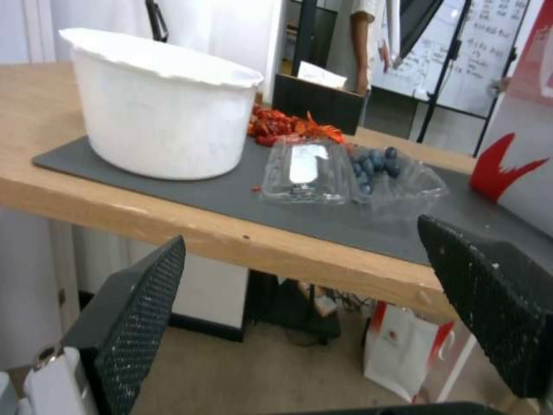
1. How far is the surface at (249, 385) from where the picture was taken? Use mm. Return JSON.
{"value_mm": 1032}
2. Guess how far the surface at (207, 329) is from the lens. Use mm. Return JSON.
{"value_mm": 1152}
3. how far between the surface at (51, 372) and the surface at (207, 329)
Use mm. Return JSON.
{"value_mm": 1169}
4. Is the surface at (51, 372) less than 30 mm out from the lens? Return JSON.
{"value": false}
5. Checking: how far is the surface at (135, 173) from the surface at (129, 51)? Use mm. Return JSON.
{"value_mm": 190}
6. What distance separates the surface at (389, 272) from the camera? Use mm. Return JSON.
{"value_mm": 271}
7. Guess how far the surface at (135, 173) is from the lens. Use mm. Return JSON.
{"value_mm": 319}
